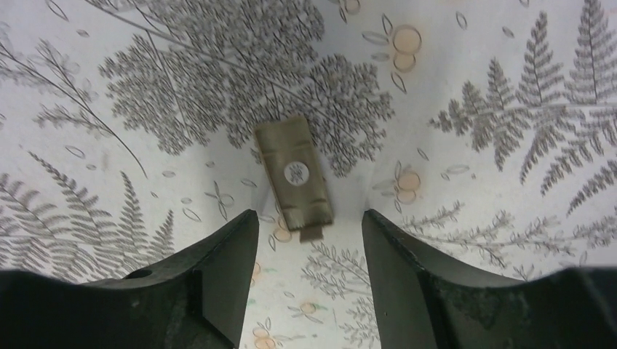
### how far from the beige battery cover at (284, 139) are the gripper tips right now
1. 0.039 m
2. 0.091 m
3. 0.059 m
1

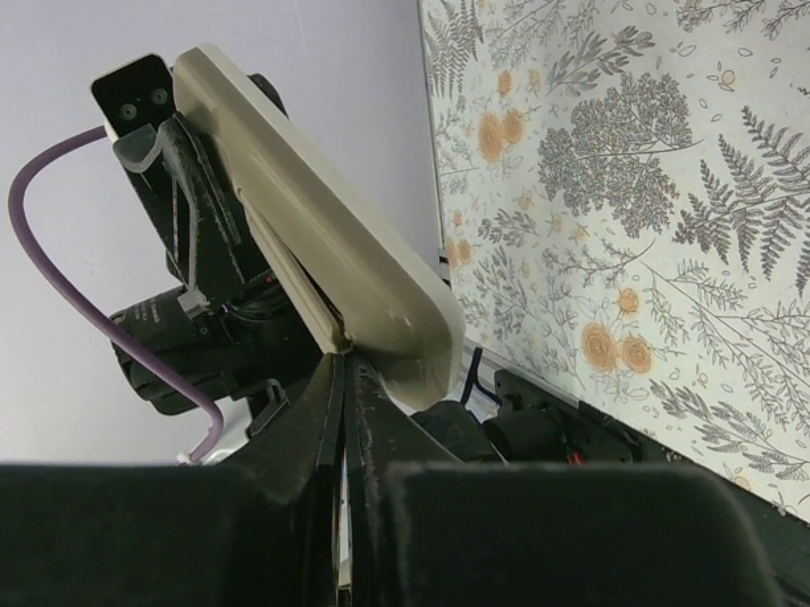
### how far from the beige battery cover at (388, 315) are the gripper tips right now
0.024 m

